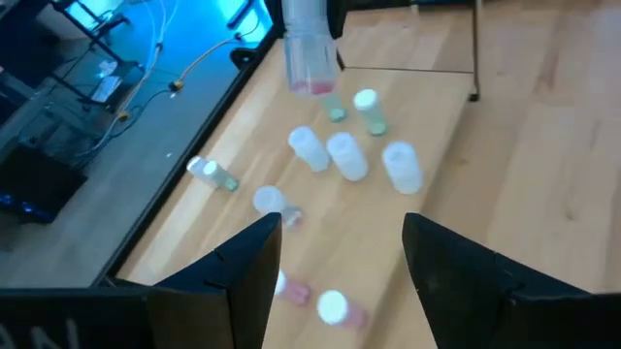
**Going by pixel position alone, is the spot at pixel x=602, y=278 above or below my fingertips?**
below

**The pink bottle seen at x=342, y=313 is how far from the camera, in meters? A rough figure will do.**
0.26m

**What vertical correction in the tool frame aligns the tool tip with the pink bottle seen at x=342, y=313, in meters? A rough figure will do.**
0.14m down

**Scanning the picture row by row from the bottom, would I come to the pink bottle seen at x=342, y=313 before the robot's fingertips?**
yes

